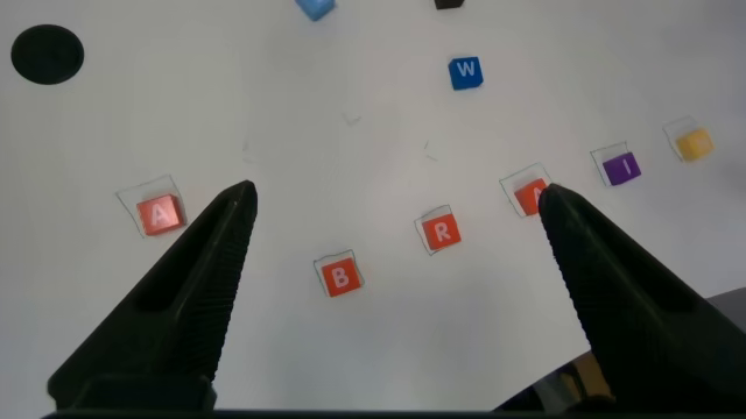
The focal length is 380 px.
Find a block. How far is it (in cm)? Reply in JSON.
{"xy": [159, 210], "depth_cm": 33.0}
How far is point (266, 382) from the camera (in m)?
0.342
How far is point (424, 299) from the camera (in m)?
0.377
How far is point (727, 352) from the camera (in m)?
0.068
